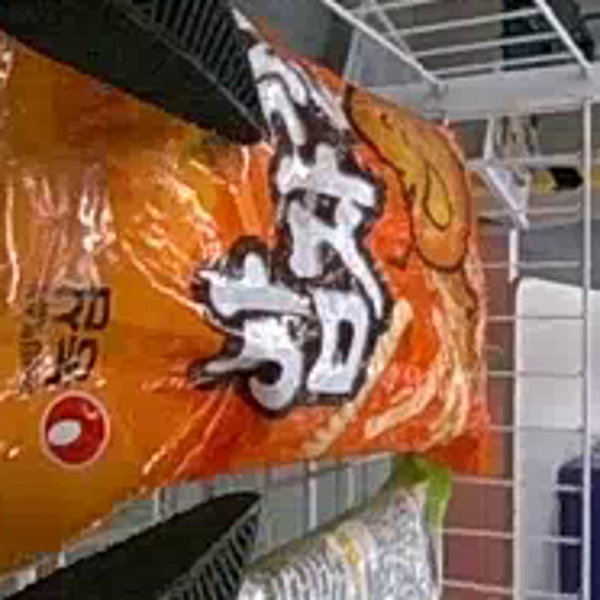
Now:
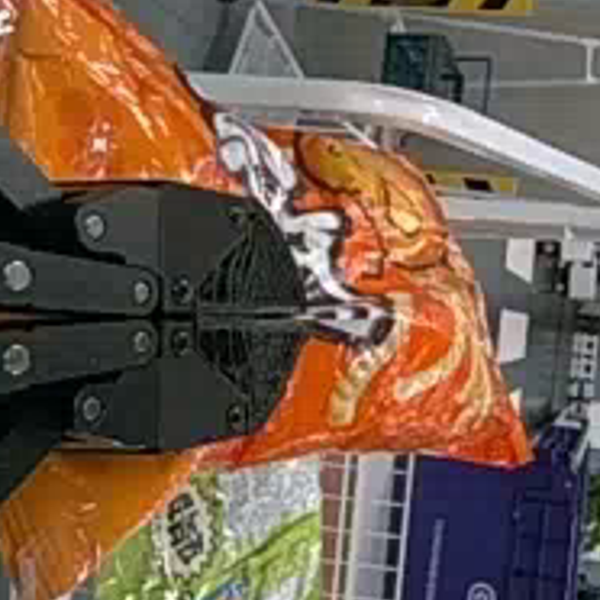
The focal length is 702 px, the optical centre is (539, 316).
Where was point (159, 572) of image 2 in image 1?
out of view
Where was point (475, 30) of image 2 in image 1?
out of view
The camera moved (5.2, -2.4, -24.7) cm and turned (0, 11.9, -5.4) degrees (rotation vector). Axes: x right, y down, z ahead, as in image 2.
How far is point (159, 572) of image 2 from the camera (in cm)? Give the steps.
In image 1: out of view, so can't triangulate
Depth by eye ≈ 35.4 cm
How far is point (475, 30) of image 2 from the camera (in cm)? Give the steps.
In image 1: out of view, so can't triangulate
Depth by eye ≈ 223.1 cm
